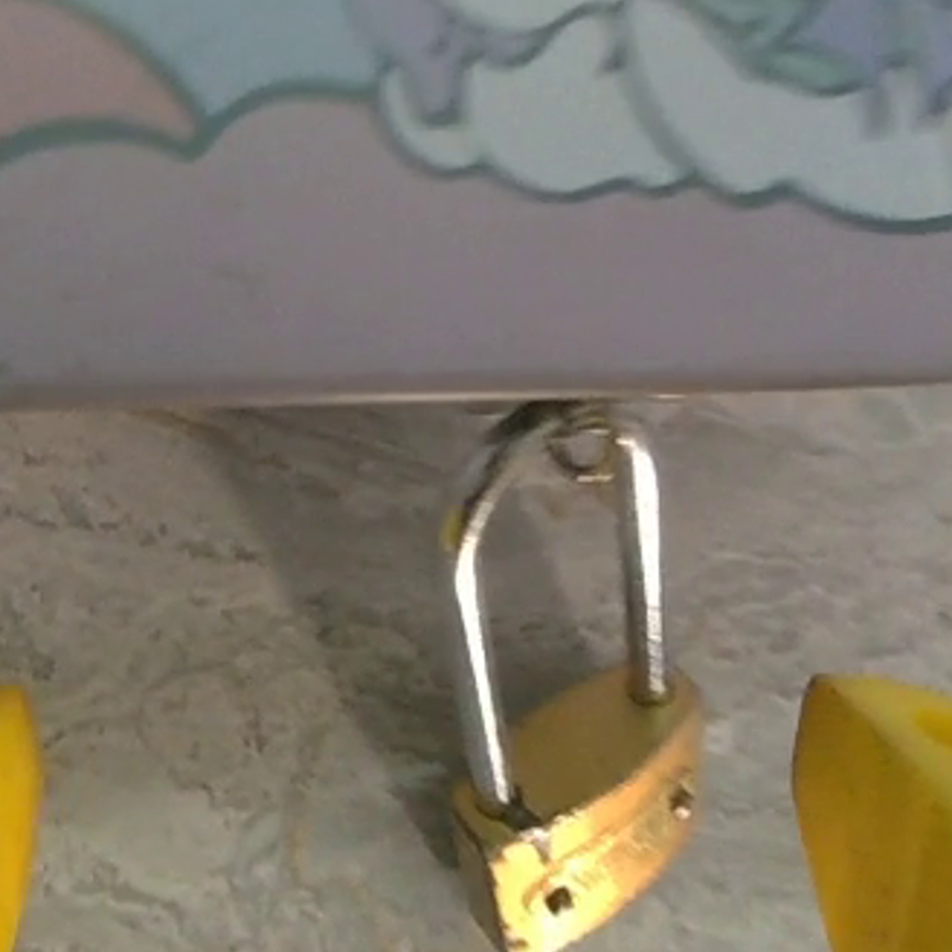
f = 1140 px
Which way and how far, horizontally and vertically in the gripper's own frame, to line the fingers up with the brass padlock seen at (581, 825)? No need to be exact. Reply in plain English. In the gripper's own frame, pointing the fingers straight at the brass padlock seen at (581, 825) calls for a shift of 2 cm to the right and 3 cm down.
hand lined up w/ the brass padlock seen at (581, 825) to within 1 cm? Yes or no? No
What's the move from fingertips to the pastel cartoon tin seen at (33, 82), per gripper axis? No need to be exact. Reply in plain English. Using the gripper's own axes, the move from the fingertips to the pastel cartoon tin seen at (33, 82) is 2 cm to the left, 6 cm up and 2 cm back.
